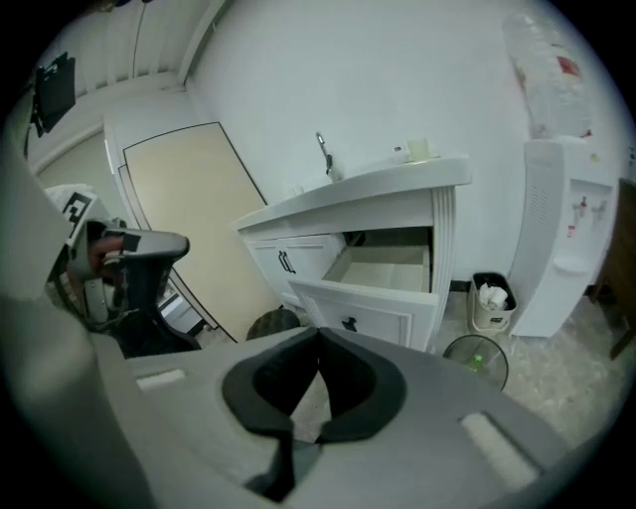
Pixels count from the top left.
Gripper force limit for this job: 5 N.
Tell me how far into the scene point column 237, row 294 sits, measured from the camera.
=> Somewhere near 1.024 meters.
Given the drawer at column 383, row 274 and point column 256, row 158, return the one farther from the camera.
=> It would be point column 256, row 158.
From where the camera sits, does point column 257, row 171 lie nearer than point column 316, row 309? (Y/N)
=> N
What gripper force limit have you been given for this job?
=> 5 N
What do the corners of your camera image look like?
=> The corners are black, cut off by the round edge of a wide-angle view.
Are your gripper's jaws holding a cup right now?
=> No, they aren't holding a cup.
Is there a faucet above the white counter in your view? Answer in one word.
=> Yes
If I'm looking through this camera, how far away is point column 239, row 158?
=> About 1.153 meters.
